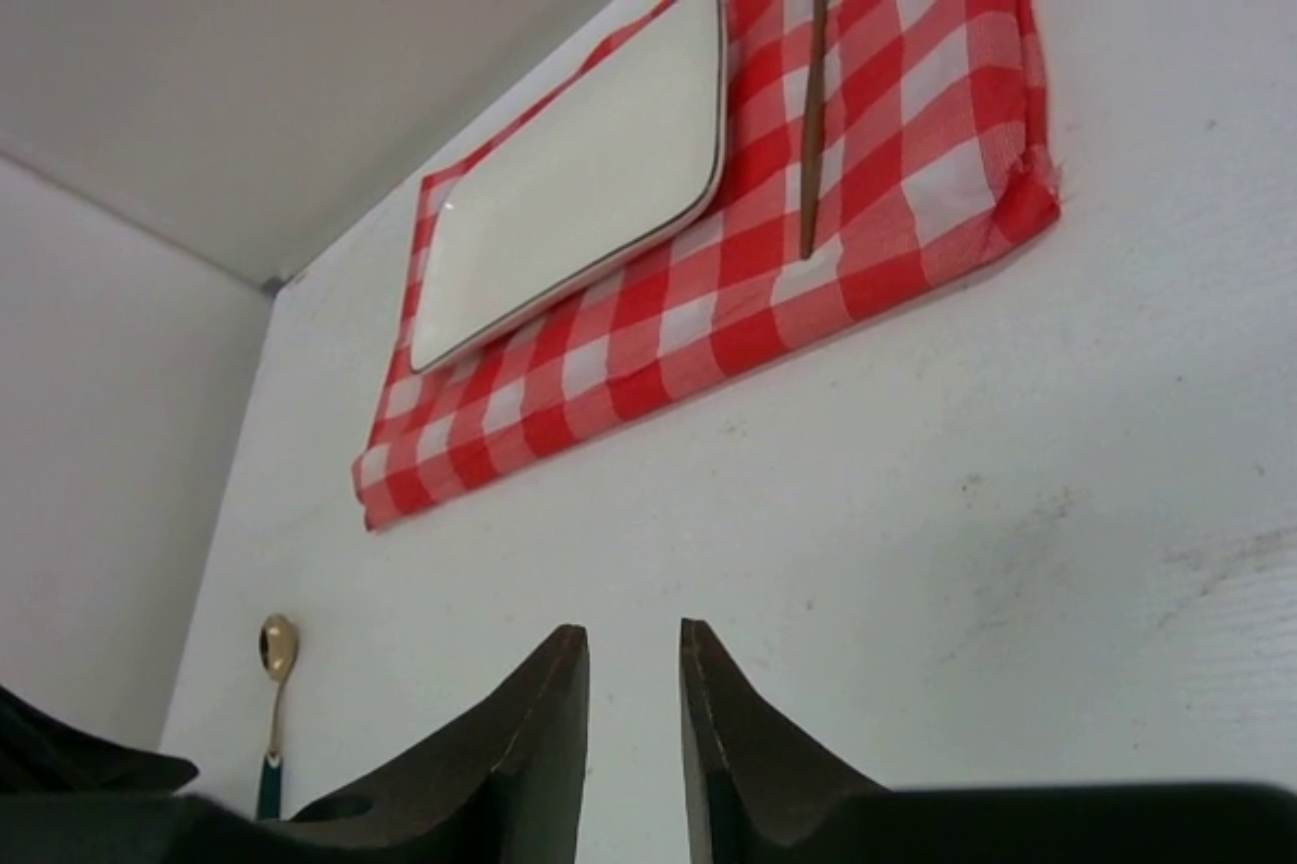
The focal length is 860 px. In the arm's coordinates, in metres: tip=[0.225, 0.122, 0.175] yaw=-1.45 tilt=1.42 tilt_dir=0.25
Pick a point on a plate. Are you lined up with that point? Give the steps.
Plate: pixel (612, 168)
Where the gripper would land, going straight down: (1011, 778)
Offset right in the image ≈ -0.135 m
Offset up in the image ≈ 0.342 m
Image right, in the arm's axes = (cos(yaw), sin(yaw)) = (cos(-1.45), sin(-1.45)) = (0.121, -0.993)
Image up, in the arm's axes = (-sin(yaw), cos(yaw)) = (0.993, 0.121)
Move = offset right * image right + offset up * image up = -0.135 * (0.121, -0.993) + 0.342 * (0.993, 0.121) = (0.323, 0.175) m
Goal = tip + move = (0.225, 0.122) + (0.323, 0.175) = (0.548, 0.297) m
Distance to move = sqrt(0.323^2 + 0.175^2) = 0.367 m
Lined up (within 0.02 m)? 0.367 >= 0.02, so no
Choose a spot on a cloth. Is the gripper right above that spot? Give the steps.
Cloth: pixel (936, 183)
Where the gripper would land, going straight down: (1011, 778)
Offset right in the image ≈ 0.029 m, ignoring height (the point only appears left of the landing spot because of the viewpoint)
Offset up in the image ≈ 0.200 m
Image right, in the arm's axes = (cos(yaw), sin(yaw)) = (cos(-1.45), sin(-1.45)) = (0.121, -0.993)
Image up, in the arm's axes = (-sin(yaw), cos(yaw)) = (0.993, 0.121)
Move = offset right * image right + offset up * image up = 0.029 * (0.121, -0.993) + 0.200 * (0.993, 0.121) = (0.202, -0.005) m
Goal = tip + move = (0.225, 0.122) + (0.202, -0.005) = (0.427, 0.117) m
Distance to move = sqrt(0.202^2 + (-0.005)^2) = 0.202 m
Lined up (within 0.02 m)? 0.202 >= 0.02, so no
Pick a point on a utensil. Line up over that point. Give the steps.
Utensil: pixel (812, 151)
Where the gripper would land, going straight down: (1011, 778)
Offset right in the image ≈ -0.021 m
Offset up in the image ≈ 0.267 m
Image right, in the arm's axes = (cos(yaw), sin(yaw)) = (cos(-1.45), sin(-1.45)) = (0.121, -0.993)
Image up, in the arm's axes = (-sin(yaw), cos(yaw)) = (0.993, 0.121)
Move = offset right * image right + offset up * image up = -0.021 * (0.121, -0.993) + 0.267 * (0.993, 0.121) = (0.263, 0.053) m
Goal = tip + move = (0.225, 0.122) + (0.263, 0.053) = (0.488, 0.175) m
Distance to move = sqrt(0.263^2 + 0.053^2) = 0.268 m
Already lined up (within 0.02 m)? 0.268 >= 0.02, so no
